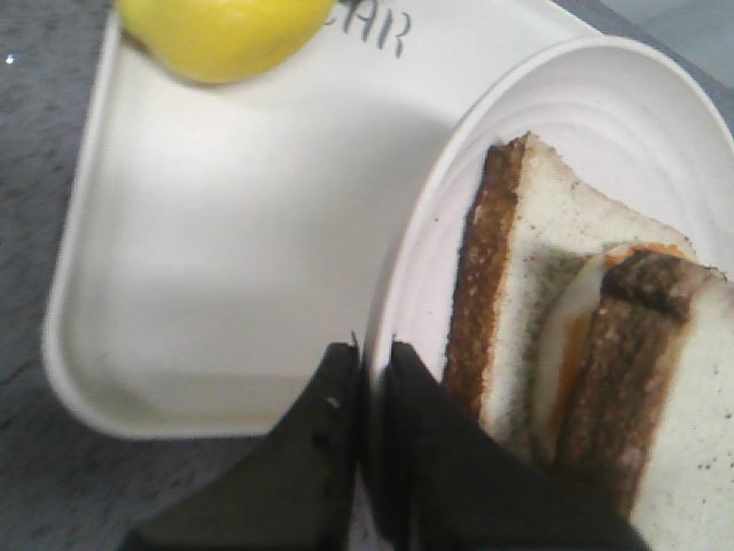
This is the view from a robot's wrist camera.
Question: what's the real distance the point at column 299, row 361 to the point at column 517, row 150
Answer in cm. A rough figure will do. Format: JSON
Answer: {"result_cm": 12}

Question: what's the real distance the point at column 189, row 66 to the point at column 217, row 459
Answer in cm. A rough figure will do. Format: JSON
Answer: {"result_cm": 14}

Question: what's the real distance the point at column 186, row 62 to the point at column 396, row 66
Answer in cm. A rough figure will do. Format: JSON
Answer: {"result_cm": 13}

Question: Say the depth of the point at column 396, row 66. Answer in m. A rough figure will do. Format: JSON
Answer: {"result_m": 0.30}

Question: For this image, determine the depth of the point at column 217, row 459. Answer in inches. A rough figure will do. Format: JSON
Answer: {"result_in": 8}

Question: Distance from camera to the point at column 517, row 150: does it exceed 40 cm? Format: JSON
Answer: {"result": false}

